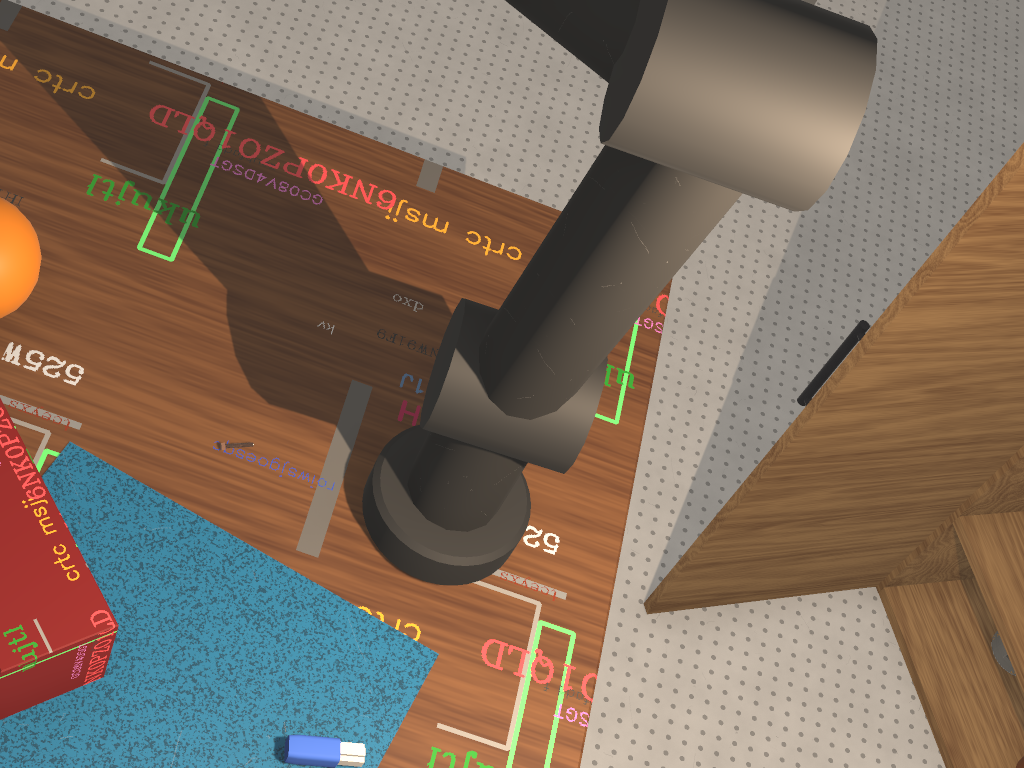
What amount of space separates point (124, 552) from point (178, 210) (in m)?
0.272

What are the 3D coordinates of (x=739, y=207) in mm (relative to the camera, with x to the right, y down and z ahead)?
(317, -246, 2390)

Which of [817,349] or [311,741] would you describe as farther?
[817,349]

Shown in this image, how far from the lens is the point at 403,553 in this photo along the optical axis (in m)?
1.071

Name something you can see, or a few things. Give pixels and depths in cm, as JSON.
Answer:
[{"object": "plug", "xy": [322, 751], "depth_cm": 98.9}]

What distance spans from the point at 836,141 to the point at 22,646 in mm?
512

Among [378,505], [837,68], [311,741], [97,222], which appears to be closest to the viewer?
[837,68]

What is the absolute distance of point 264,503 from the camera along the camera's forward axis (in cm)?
108.5

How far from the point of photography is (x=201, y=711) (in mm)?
995

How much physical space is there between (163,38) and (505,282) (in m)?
1.140

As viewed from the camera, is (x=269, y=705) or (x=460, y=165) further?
(x=460, y=165)

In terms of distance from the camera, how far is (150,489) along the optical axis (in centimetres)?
106.4

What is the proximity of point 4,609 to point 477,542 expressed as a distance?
29.7 centimetres

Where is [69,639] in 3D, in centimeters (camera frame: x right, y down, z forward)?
(-23.7, 13.7, 92.0)

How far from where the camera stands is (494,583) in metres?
1.105

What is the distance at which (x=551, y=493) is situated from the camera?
1158mm

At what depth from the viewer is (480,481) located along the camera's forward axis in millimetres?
1028

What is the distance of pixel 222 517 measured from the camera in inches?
42.13
